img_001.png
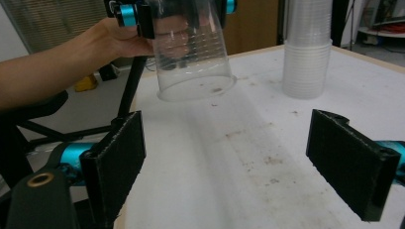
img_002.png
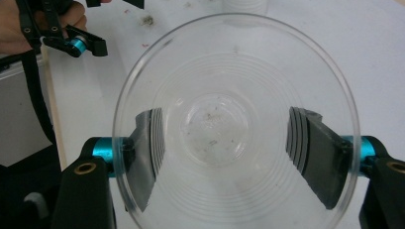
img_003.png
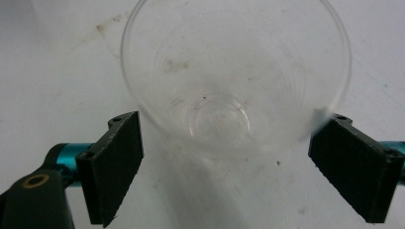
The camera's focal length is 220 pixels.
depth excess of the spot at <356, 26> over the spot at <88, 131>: 2.8 cm
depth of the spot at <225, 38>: 17.9 cm
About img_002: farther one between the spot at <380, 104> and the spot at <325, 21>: the spot at <325, 21>
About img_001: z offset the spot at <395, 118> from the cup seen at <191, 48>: 14.8 cm
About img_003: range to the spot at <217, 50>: 17.5 cm
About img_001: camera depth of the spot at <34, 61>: 34.1 cm
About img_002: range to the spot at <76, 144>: 26.2 cm
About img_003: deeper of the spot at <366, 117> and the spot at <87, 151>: the spot at <366, 117>
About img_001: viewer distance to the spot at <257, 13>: 182.5 cm
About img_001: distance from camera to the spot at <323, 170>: 8.8 cm
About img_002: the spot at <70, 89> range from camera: 30.4 cm
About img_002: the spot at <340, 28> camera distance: 30.2 cm
